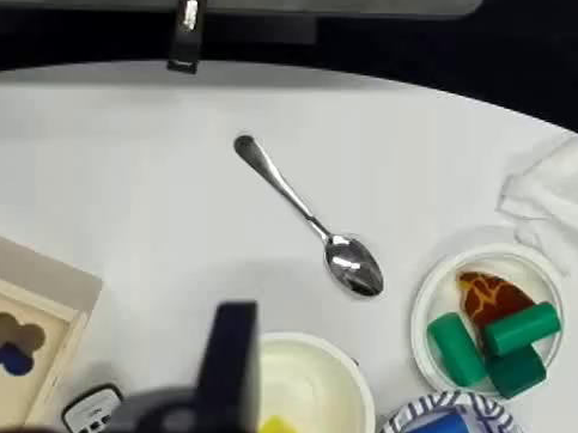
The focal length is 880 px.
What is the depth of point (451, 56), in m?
1.567
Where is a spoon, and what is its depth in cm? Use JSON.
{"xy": [351, 261], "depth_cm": 76.8}
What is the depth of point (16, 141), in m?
0.702
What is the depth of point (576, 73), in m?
1.622
